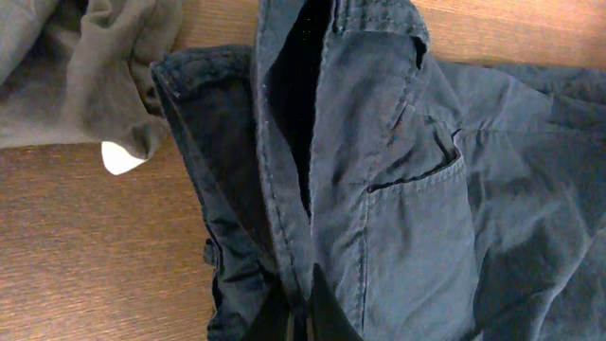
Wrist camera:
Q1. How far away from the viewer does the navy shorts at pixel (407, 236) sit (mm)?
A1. It's about 214 millimeters away.

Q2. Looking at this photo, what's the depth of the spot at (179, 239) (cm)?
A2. It's about 17.0 centimeters away.

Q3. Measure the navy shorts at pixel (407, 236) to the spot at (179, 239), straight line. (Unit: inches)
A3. 5.8 inches or so.

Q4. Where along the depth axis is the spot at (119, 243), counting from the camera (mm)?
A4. Roughly 159 millimeters.

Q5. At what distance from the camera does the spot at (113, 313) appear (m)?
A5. 0.156 meters, roughly.

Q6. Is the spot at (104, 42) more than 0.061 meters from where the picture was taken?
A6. yes

